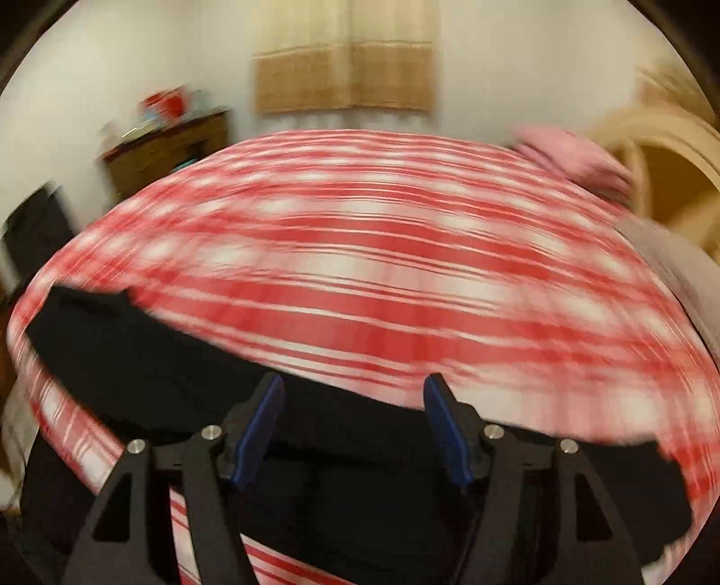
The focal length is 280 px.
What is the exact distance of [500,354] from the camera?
21.4cm

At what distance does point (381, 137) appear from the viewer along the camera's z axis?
101.5 cm

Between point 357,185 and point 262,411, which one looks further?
point 357,185

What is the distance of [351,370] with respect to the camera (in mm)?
222

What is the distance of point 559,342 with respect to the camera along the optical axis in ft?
0.71

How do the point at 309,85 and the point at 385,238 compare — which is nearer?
the point at 385,238

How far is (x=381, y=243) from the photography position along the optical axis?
36.3cm

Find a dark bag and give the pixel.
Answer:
[36, 225]

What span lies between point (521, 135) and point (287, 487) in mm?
1532

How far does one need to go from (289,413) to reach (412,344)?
12.0cm

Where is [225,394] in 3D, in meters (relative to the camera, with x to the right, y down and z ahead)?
(-0.102, 0.071, 0.200)

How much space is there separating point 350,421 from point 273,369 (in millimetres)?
80

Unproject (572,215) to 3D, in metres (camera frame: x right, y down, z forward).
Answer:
(0.530, -0.220, 0.476)

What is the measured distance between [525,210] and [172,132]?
7.639 feet

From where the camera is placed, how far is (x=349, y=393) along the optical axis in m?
0.20

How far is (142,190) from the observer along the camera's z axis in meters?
0.63

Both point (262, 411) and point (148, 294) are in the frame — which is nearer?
point (262, 411)

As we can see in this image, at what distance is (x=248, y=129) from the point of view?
2.11 meters
